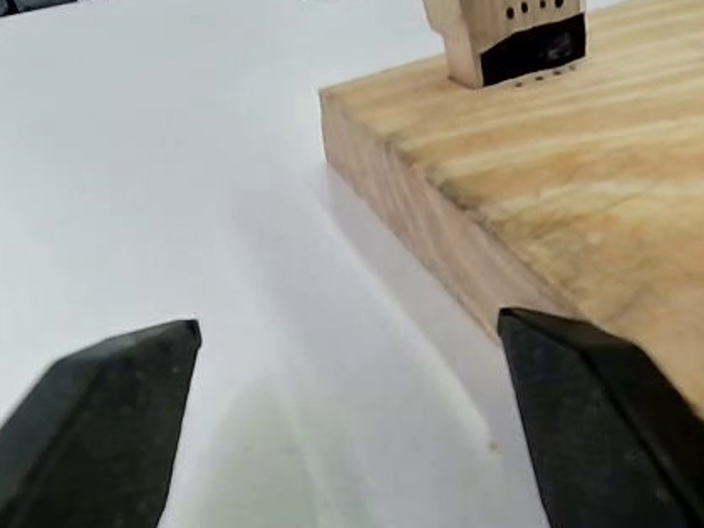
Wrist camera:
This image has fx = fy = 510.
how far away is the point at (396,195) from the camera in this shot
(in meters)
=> 0.156
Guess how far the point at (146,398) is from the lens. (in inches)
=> 3.0
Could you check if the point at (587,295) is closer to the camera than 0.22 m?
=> Yes
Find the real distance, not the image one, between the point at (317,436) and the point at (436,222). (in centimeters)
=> 6.3
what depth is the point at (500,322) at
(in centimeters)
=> 9.4
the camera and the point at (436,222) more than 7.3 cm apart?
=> Yes
